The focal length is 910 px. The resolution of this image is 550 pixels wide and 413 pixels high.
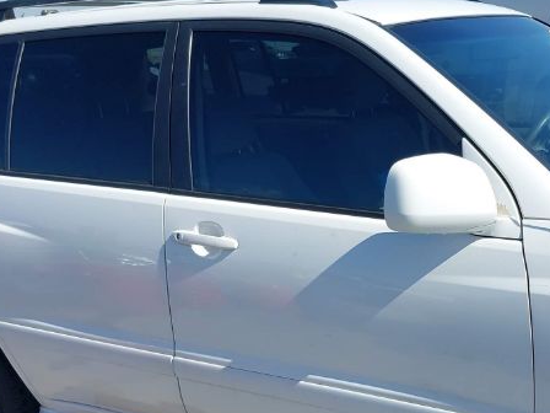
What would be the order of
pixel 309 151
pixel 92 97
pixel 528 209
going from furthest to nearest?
pixel 92 97 → pixel 309 151 → pixel 528 209

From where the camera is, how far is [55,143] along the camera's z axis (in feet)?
11.3

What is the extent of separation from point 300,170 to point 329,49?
1.24 feet

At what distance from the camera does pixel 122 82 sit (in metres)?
3.30

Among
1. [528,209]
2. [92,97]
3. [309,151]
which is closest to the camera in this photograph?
[528,209]

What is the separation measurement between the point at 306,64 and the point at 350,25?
204 millimetres

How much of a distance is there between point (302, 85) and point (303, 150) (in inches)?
8.8

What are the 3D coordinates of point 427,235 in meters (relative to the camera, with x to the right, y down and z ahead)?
(0.41, 0.08, 2.41)

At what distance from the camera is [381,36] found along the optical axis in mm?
2692

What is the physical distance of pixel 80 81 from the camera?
347 cm

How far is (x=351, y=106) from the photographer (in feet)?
9.08

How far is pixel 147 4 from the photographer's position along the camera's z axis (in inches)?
135

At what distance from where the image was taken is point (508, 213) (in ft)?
7.66

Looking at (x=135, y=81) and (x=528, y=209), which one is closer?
(x=528, y=209)

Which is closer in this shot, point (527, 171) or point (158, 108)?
point (527, 171)

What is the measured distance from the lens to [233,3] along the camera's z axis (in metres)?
3.13

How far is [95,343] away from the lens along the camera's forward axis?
10.5 feet

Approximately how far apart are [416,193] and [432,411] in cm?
64

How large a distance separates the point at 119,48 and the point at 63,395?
131cm

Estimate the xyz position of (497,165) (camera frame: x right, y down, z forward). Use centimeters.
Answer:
(59, -11, 239)

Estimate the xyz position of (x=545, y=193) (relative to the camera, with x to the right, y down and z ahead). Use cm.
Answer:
(70, -3, 232)

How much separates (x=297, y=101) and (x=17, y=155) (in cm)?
123
